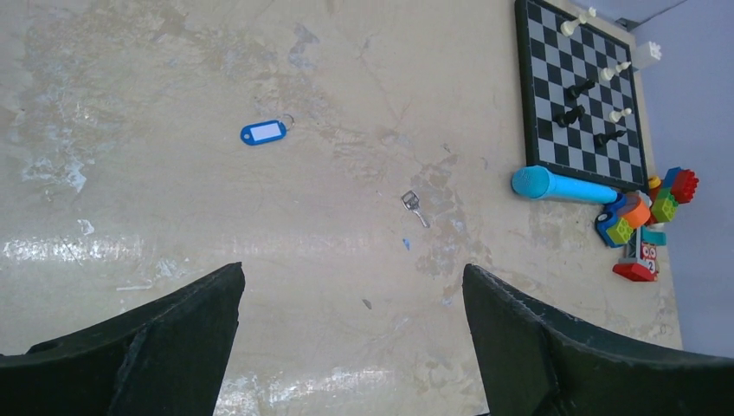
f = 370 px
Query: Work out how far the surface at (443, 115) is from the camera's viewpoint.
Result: Somewhere near 521 mm.
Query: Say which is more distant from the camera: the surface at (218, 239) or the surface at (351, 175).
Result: The more distant is the surface at (351, 175).
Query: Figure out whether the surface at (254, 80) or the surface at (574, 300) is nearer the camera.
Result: Closer: the surface at (254, 80)
